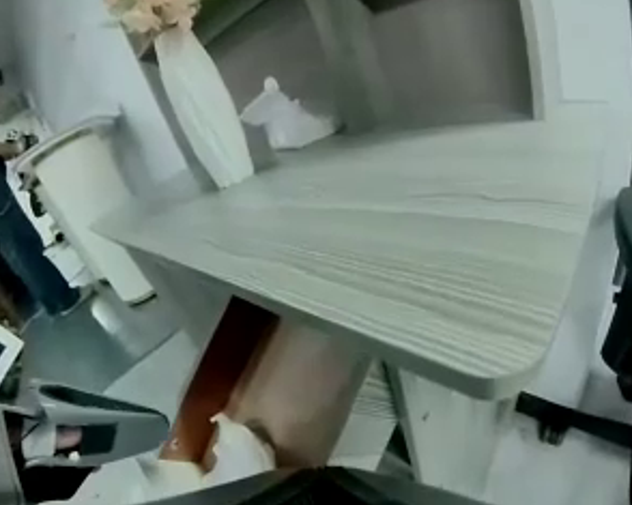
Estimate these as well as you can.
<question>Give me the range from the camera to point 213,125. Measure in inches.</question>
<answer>around 15.7 in</answer>
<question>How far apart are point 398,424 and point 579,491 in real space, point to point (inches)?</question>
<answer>around 27.1 in</answer>
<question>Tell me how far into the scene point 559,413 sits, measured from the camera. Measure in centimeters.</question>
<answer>around 61.5 cm</answer>
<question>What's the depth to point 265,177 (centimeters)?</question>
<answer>around 39.6 cm</answer>
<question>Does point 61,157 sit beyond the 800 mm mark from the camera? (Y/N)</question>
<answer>Y</answer>
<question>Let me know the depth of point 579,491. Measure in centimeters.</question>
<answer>around 48.5 cm</answer>
